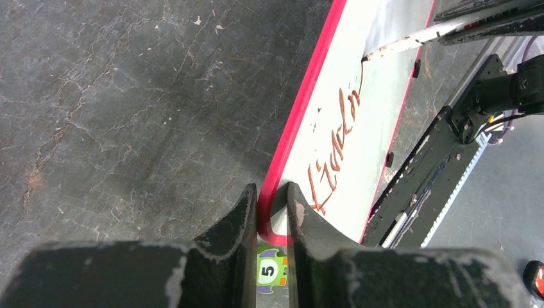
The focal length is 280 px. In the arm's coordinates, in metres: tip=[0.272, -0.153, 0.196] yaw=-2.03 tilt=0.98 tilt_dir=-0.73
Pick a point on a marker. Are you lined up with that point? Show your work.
Marker: at (459, 24)
Where the gripper would land if lowered vertically: (213, 177)
Gap right in the picture ≈ 0.113 m
Gap up in the picture ≈ 0.099 m
Picture right, in the arm's axes = (cos(yaw), sin(yaw)) = (cos(-2.03), sin(-2.03)) = (-0.443, -0.896)
Picture up, in the arm's axes = (-sin(yaw), cos(yaw)) = (0.896, -0.443)
Move = gap right · picture right + gap up · picture up = 0.113 · (-0.443, -0.896) + 0.099 · (0.896, -0.443) = (0.039, -0.145) m
Goal = tip + move = (0.272, -0.153) + (0.039, -0.145) = (0.311, -0.298) m
Length of the move = √(0.039² + (-0.145)²) = 0.150 m
Lined up (within 0.02 m)? 0.150 ≥ 0.02, so no
